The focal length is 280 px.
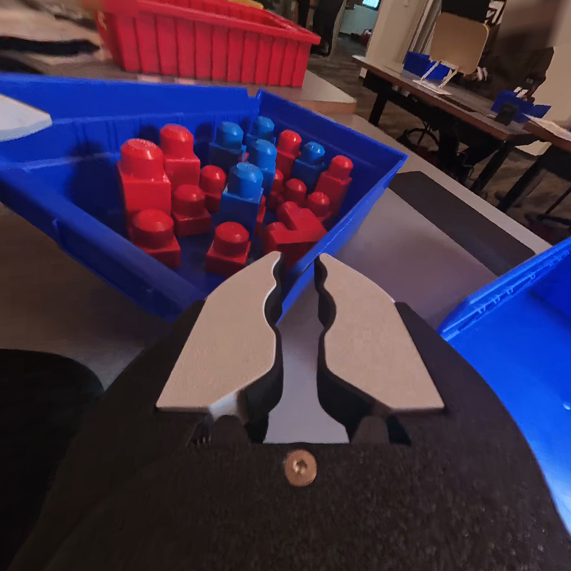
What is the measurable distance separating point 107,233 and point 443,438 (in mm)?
178

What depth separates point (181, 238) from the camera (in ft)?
0.800

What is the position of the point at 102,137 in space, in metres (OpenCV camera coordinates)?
(-0.140, -0.115, 0.216)

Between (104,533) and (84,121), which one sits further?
(84,121)

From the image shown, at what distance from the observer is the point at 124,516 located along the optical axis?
4.7 centimetres

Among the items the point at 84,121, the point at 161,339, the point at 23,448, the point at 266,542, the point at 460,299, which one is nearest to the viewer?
the point at 266,542

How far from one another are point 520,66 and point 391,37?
330.5 centimetres

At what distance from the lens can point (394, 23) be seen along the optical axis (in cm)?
387.6

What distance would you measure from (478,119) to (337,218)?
1.530 m

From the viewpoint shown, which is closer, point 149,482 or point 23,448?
point 149,482

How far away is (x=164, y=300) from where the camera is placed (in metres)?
0.149

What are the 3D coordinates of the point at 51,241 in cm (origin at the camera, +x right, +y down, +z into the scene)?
(-21.0, -4.1, 26.1)

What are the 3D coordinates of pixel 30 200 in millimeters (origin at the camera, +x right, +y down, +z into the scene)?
(-143, -48, 163)

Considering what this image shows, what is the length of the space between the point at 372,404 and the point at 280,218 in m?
0.223

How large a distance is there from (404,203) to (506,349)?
0.855 feet

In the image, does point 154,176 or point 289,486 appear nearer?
point 289,486

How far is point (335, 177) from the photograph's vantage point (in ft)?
0.983

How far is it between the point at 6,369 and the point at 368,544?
218 mm

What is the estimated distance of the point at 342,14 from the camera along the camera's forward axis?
4.387 m

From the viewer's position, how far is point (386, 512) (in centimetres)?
4.5

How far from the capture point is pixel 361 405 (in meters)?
0.067

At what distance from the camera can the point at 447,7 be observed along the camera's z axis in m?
1.398

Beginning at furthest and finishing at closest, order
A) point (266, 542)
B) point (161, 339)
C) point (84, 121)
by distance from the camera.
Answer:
1. point (84, 121)
2. point (161, 339)
3. point (266, 542)
